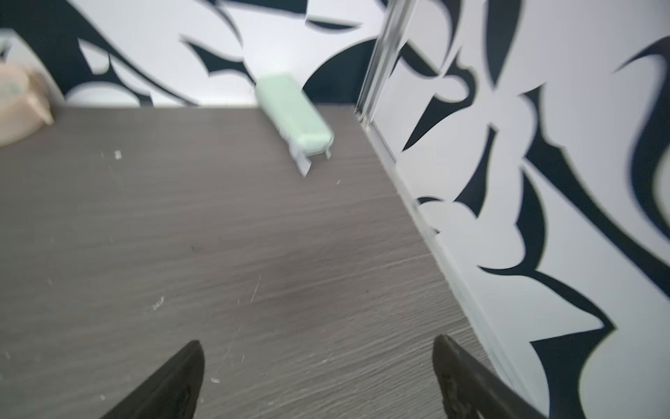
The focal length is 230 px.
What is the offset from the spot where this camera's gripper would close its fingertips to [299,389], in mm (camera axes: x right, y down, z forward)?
(-23, 100, 113)

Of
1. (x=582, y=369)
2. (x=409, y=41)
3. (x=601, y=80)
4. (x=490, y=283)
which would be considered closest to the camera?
(x=601, y=80)

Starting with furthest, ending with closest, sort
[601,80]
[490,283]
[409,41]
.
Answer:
[409,41] > [490,283] > [601,80]

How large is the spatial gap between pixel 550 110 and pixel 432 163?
0.516ft

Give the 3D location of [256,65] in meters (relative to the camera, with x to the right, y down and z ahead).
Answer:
(-0.123, -0.229, 0.406)

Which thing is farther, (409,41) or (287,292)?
(409,41)

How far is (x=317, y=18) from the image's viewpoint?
0.383 m

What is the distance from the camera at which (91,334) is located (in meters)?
0.201

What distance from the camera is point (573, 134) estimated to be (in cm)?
22.3

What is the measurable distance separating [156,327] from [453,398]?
0.793 feet

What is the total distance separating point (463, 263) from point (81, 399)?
1.411 ft

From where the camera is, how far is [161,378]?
0.234 feet

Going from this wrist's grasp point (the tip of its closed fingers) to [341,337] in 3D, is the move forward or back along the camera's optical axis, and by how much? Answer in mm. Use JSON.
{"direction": "forward", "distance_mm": 144}

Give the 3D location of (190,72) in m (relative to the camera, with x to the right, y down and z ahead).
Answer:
(-0.226, -0.208, 0.386)

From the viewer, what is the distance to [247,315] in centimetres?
23.2

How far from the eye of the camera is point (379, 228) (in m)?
0.326

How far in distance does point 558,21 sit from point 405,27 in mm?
225

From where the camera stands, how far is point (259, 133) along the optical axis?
38.8 cm

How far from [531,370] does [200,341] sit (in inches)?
14.92

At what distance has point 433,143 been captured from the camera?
1.239 ft

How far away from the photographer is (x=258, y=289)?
0.248 metres

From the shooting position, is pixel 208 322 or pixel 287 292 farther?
pixel 287 292

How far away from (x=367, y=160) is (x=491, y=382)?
0.361 metres

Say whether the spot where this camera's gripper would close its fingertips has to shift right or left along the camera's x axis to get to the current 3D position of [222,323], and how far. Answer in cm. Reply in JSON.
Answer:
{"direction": "left", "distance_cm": 10.0}

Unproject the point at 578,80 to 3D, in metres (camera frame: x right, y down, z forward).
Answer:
(0.229, -0.109, 0.214)

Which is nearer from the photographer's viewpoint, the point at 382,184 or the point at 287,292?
the point at 287,292

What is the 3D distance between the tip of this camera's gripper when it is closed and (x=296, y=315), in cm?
15.9
